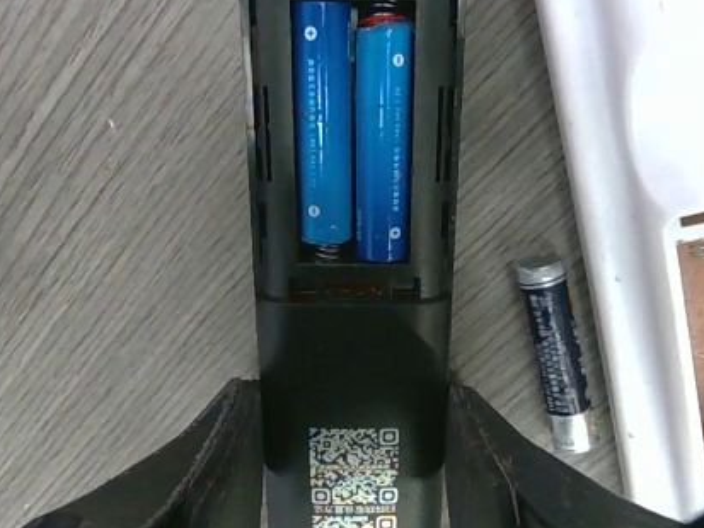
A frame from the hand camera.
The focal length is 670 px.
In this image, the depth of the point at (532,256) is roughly 13.8 cm.
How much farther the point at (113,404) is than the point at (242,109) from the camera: 2.4 cm.
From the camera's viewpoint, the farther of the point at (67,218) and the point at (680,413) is the point at (67,218).
